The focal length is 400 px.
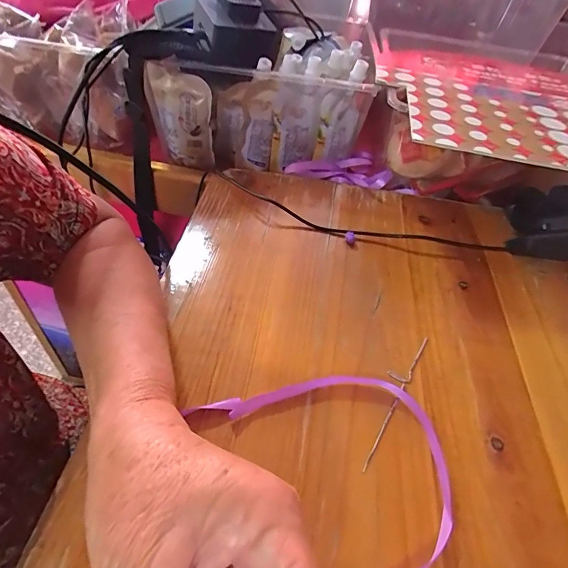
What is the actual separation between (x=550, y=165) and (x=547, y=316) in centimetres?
13.4

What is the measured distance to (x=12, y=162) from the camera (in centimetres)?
23.5

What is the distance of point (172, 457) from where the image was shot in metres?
0.14

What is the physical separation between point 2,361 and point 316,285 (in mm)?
241

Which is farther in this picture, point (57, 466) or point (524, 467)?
point (57, 466)

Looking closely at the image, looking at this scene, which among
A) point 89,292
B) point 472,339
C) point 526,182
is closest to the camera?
point 89,292

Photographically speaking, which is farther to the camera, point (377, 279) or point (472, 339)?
point (377, 279)

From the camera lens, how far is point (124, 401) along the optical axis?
0.18 metres

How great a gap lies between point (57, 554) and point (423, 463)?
0.703 ft

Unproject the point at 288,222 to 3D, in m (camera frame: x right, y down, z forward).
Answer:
(0.005, -0.065, 0.415)

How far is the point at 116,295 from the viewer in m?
0.24

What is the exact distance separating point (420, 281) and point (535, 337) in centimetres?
10.6

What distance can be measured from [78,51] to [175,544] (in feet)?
1.70

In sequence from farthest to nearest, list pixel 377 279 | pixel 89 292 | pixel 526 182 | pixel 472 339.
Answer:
1. pixel 526 182
2. pixel 377 279
3. pixel 472 339
4. pixel 89 292

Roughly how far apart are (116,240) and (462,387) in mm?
275

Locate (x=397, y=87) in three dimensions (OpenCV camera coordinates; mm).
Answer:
(123, -214, 431)

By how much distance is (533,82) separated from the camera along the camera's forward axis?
1.623 ft

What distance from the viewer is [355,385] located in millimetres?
287

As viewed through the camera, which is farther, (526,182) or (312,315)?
(526,182)

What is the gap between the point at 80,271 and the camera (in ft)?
0.86

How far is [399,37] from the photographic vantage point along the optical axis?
642 millimetres

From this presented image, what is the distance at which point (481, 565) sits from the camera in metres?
0.22

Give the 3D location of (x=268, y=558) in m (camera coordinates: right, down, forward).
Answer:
(-0.005, 0.090, 0.130)
